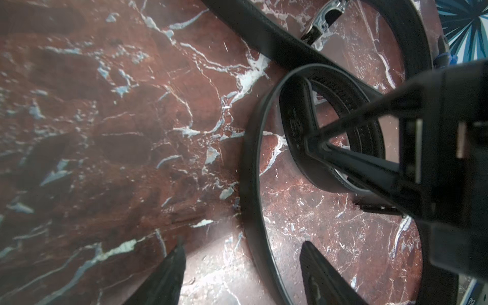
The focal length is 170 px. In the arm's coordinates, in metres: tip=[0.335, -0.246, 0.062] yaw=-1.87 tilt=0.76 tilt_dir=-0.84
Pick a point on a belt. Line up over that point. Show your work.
Belt: at (316, 73)
Where the gripper would land: (218, 228)
Error right in the picture ~ 0.084 m
Error up in the picture ~ 0.129 m
Picture right, in the arm's axes = (cos(yaw), sin(yaw)) = (cos(-1.87), sin(-1.87)) = (-0.295, -0.956)
Picture up, in the arm's axes = (-sin(yaw), cos(yaw)) = (0.956, -0.295)
Move = error right * picture right + error up * picture up = 0.084 * (-0.295, -0.956) + 0.129 * (0.956, -0.295) = (0.099, -0.118) m
Goal = tip + move = (0.335, -0.246) + (0.099, -0.118) = (0.434, -0.364) m
Length of the move = sqrt(0.099**2 + (-0.118)**2) = 0.154 m
Lined up already (within 0.02 m)? 0.154 >= 0.02, so no
